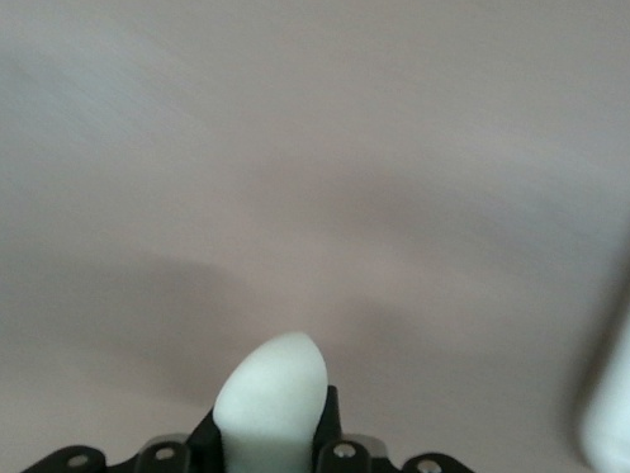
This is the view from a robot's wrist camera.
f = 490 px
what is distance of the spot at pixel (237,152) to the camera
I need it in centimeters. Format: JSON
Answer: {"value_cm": 20.8}
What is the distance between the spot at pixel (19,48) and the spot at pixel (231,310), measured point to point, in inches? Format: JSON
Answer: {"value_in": 5.5}
